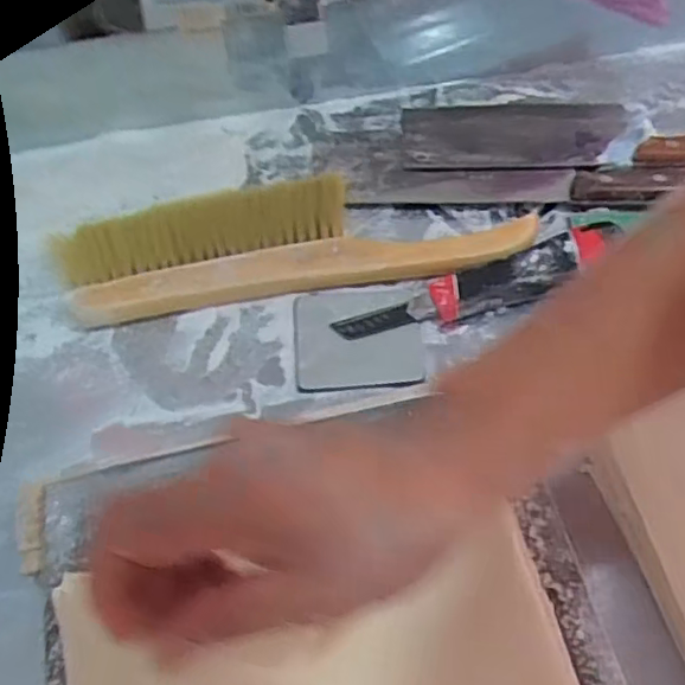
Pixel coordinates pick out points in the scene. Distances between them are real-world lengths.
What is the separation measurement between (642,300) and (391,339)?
8.95 inches

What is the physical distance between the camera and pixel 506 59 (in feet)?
2.259

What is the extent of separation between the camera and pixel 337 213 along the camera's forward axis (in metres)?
0.559

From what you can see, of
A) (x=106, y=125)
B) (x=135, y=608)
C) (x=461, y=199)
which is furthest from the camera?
(x=106, y=125)

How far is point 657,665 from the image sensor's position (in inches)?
15.10

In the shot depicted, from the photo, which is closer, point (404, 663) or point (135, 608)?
point (135, 608)

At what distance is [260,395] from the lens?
1.587 feet

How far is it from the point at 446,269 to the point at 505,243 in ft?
0.153

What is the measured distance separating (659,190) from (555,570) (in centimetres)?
32.4

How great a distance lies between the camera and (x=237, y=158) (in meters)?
0.606

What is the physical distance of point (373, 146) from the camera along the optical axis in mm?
606

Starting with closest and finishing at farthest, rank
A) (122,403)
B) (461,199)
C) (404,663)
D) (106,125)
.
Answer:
(404,663), (122,403), (461,199), (106,125)

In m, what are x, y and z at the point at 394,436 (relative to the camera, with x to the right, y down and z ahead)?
(0.019, 0.035, 0.273)

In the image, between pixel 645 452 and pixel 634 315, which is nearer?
pixel 634 315

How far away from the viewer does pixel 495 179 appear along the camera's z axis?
1.901 ft

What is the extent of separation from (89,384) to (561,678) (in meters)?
0.335

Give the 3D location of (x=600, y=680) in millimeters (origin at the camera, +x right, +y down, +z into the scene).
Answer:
(122, 160, 347)

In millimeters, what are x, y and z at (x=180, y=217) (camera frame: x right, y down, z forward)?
(-119, -92, 538)

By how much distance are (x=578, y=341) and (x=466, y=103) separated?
0.420m

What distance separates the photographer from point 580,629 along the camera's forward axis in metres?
0.359

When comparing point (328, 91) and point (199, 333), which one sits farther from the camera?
point (328, 91)

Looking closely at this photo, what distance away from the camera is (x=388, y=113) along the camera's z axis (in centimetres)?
63.2

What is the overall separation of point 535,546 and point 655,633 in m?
0.085
